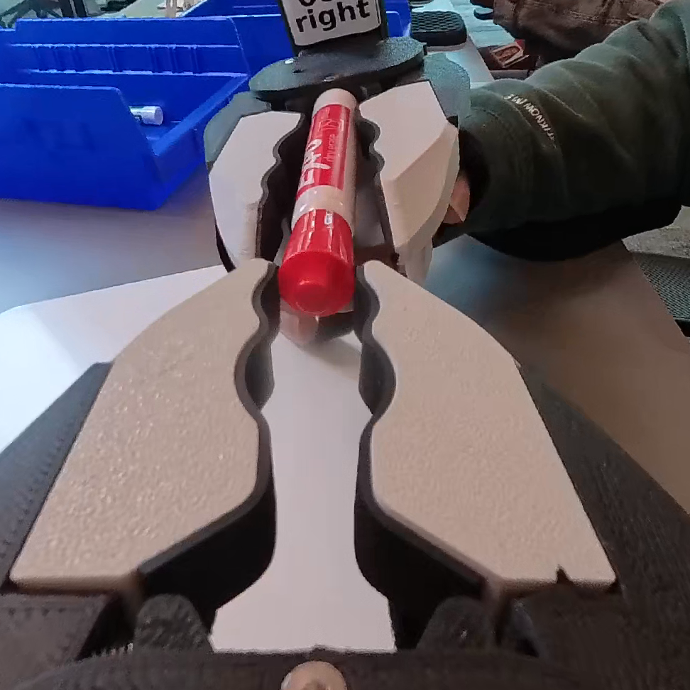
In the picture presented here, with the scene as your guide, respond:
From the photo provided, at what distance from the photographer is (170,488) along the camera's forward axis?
0.07 metres

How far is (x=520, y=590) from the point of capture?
66 millimetres

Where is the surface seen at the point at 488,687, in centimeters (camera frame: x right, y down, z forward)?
(1.3, 3.0, 5.4)

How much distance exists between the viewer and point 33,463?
0.248 feet

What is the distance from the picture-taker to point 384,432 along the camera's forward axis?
0.08 metres

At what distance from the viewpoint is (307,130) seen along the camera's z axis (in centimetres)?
19.5

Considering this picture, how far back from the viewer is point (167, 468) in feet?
0.25

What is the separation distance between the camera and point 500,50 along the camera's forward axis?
35.86 inches

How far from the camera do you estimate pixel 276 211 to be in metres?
0.16

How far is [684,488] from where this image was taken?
0.26m
